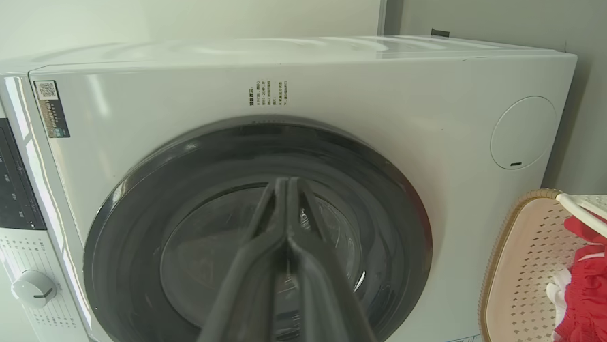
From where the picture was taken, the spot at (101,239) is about 41 cm away.
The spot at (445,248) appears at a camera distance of 54 cm.
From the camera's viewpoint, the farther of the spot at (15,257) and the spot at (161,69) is the spot at (15,257).
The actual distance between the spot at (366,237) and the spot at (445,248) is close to 14 cm.
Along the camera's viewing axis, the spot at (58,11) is 87 cm out.
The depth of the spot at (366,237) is 50 cm.
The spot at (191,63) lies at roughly 39 cm from the camera.
